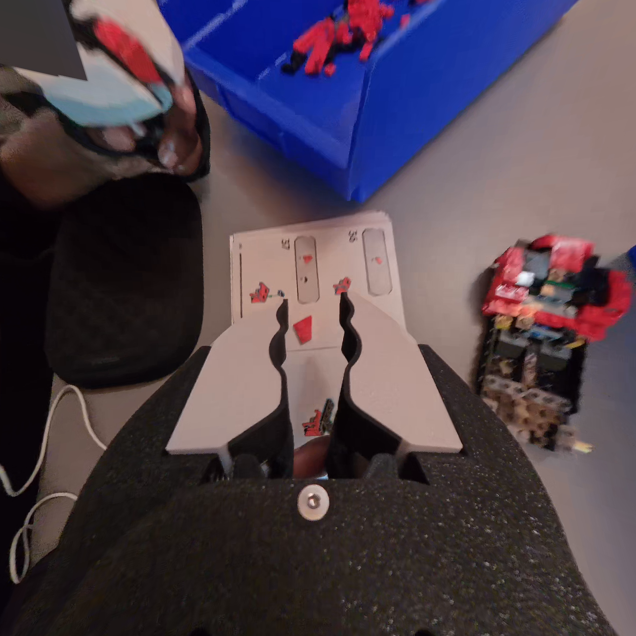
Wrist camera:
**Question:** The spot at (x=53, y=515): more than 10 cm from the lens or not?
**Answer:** Yes.

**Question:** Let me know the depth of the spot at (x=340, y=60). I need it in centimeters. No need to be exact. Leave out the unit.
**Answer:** 25

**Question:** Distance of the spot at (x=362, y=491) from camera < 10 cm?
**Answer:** Yes.

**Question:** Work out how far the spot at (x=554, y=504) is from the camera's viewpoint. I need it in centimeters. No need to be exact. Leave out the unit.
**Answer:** 16

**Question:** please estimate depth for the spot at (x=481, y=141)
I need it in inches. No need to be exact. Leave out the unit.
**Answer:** 9

